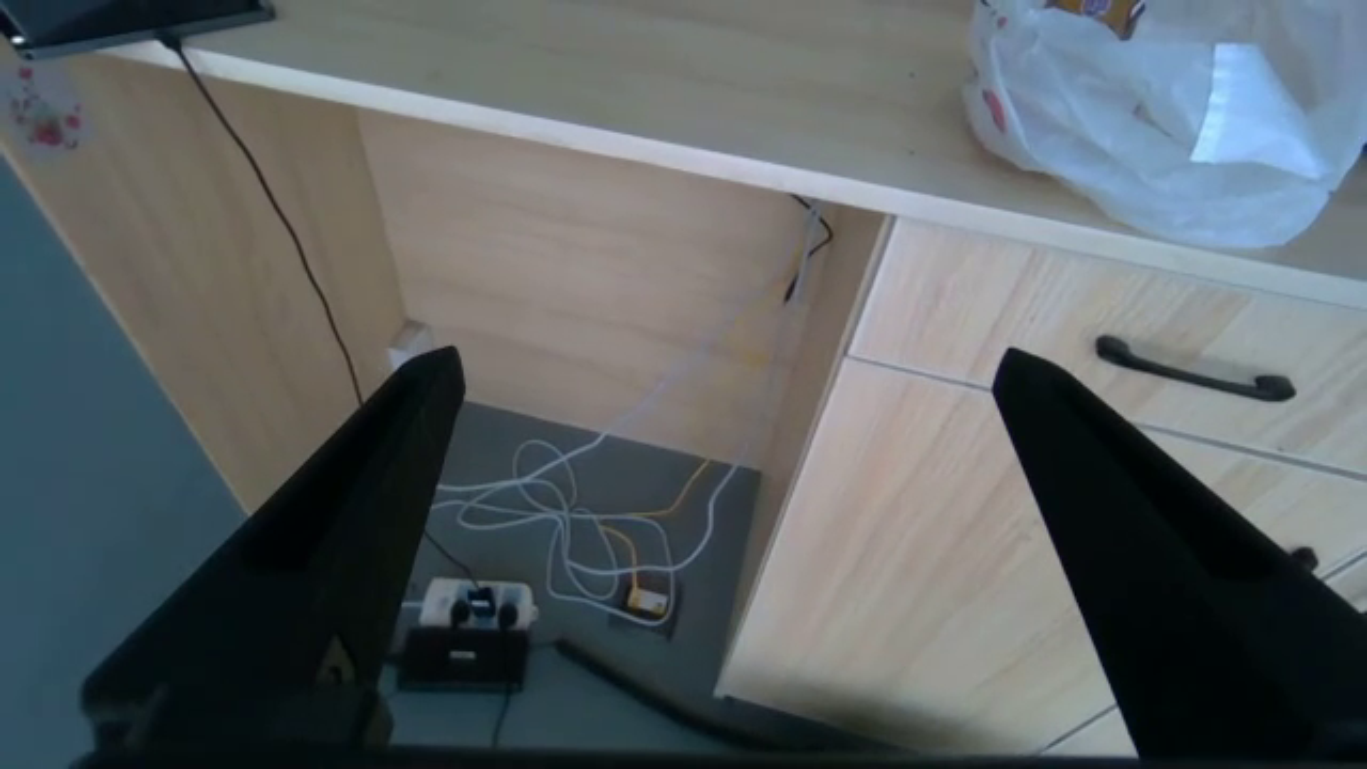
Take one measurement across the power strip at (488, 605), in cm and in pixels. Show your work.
Actual size ~ 19.1 cm
Opposite edges: (422, 601), (538, 608)
Size in pixels = sqrt((538 - 422)**2 + (608 - 601)**2) = 116 px
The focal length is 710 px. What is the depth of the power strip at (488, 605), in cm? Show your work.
Distance = focal length * actual size / size in pixels = 710 * 19.1 / 116 = 116.9 cm
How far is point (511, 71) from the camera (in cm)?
51.5
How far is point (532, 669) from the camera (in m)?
1.17
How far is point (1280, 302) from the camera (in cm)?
45.1
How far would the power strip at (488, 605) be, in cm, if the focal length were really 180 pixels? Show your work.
Distance = focal length * actual size / size in pixels = 180 * 19.1 / 116 = 29.6 cm
